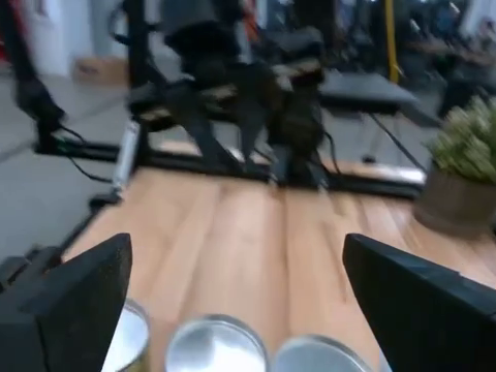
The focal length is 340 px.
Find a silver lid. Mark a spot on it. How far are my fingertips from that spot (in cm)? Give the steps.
Where the fingertips would meet: at (244, 244), depth ≈ 10.9 cm
Silver lid: at (215, 345), depth ≈ 22.2 cm
Ahead = object depth - fingertip depth = 22.2 - 10.9 = 11.3 cm
Right of the fingertips ≈ -0.8 cm
Down from the fingertips ≈ 8.7 cm
Straight-line distance = √(ahead² + right² + down²) = √(11.3² + (-0.8)² + 8.7²) = 14.3 cm
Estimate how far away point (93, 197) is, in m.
0.640
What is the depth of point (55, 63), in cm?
490.5
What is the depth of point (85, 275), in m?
0.074
